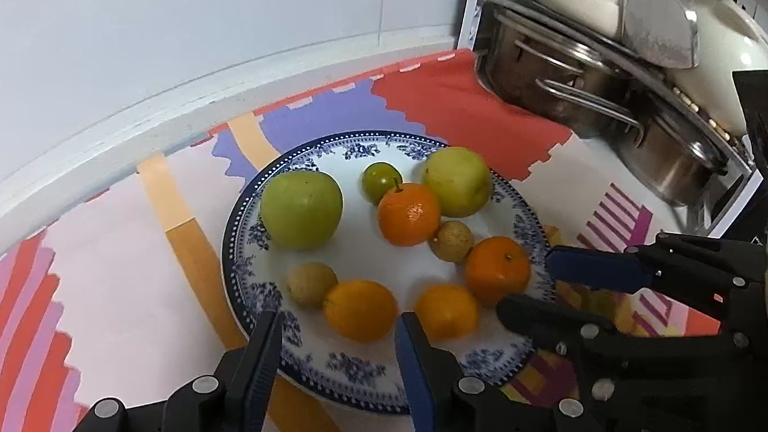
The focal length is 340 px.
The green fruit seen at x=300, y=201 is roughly 4.8 centimeters across.
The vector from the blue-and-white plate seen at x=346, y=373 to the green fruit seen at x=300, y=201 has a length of 9.6 centimeters.
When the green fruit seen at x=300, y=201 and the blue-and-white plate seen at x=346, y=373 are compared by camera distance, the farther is the green fruit.
